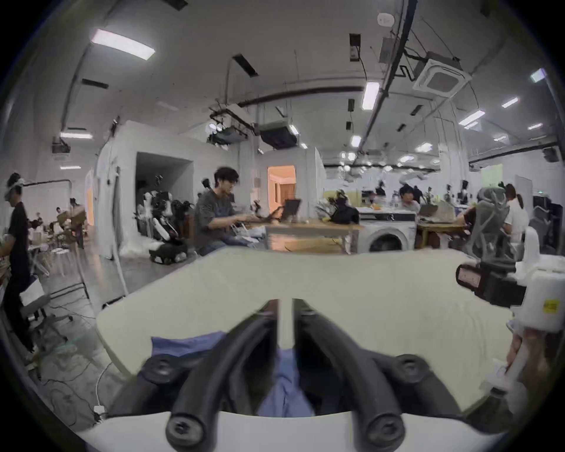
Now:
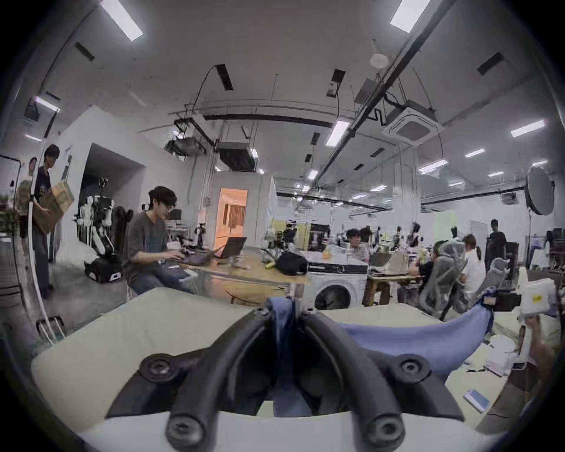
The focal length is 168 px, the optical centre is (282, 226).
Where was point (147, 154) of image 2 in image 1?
[192, 150]
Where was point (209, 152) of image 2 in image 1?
[250, 136]
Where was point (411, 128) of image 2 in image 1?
[439, 79]
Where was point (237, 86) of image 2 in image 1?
[260, 70]
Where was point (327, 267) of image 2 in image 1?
[377, 216]
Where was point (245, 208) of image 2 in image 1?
[295, 184]
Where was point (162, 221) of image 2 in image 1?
[227, 195]
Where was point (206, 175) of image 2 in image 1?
[252, 158]
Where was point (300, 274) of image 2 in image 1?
[354, 224]
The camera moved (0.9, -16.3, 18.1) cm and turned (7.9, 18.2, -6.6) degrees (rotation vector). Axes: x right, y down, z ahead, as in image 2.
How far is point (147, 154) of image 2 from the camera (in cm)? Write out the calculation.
In image 1: (192, 150)
Lens distortion: too large to triangulate
Depth by eye ≈ 339.8 cm
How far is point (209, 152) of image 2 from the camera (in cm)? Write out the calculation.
In image 1: (250, 136)
Lens distortion: too large to triangulate
Depth by eye ≈ 557.4 cm
